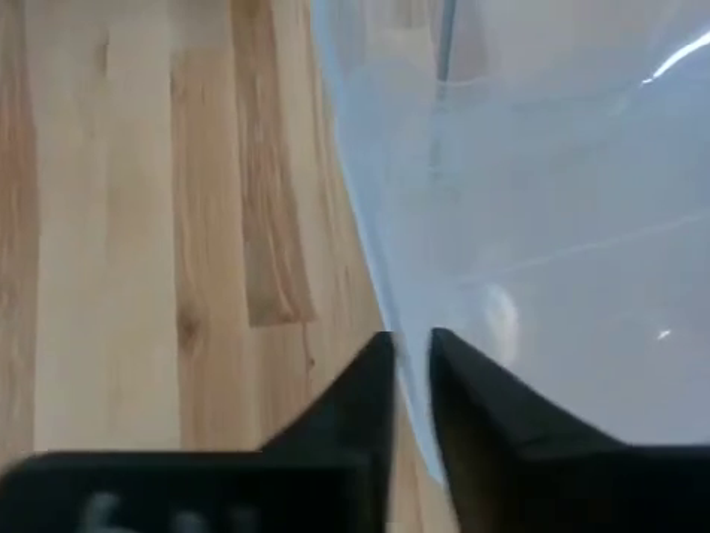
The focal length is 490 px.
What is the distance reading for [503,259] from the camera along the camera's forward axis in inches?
10.97

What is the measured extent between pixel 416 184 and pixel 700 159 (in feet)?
0.55

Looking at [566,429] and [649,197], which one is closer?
[566,429]

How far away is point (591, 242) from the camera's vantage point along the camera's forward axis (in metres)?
0.28

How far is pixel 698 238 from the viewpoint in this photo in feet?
0.87

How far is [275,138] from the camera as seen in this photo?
1.015 ft

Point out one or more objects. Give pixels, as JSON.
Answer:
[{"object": "tilted clear basket", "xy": [597, 221]}]

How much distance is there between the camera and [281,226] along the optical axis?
297mm

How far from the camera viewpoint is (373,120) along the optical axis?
306 mm

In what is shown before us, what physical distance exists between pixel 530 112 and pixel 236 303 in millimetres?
215

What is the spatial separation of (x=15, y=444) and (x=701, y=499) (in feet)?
1.13

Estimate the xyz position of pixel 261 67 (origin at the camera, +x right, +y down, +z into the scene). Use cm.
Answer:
(-6.2, -13.2, 32.0)

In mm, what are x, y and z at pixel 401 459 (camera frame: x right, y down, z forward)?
(26, 106, 264)

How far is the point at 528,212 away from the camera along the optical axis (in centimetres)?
28.3

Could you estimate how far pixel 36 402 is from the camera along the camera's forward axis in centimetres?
28.6

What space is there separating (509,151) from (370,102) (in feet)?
0.30

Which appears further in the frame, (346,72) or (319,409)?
(346,72)

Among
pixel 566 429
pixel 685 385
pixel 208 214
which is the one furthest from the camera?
pixel 208 214
